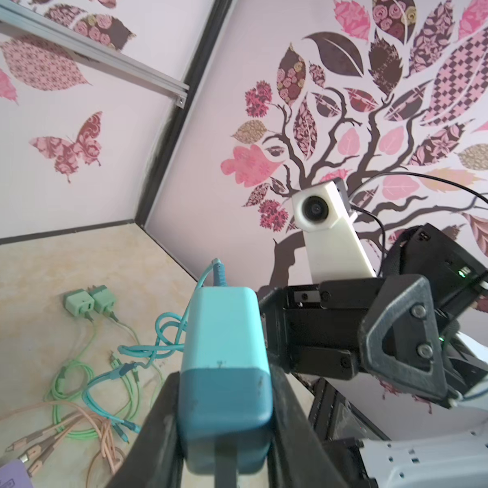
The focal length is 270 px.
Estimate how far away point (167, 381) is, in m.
0.085
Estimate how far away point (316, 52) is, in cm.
63.6
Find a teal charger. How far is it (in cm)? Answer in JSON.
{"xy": [223, 414], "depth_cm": 7.0}
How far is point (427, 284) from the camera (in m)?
0.171
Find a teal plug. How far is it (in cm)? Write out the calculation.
Location: (104, 299)
Endpoints: (99, 286), (109, 314)
Size in pixels = sqrt((109 - 99)^2 + (314 - 286)^2) = 30 px
Real size: about 6.0 cm
Depth = focal length * real size / size in pixels = 270 * 6.0 / 30 = 54.0 cm
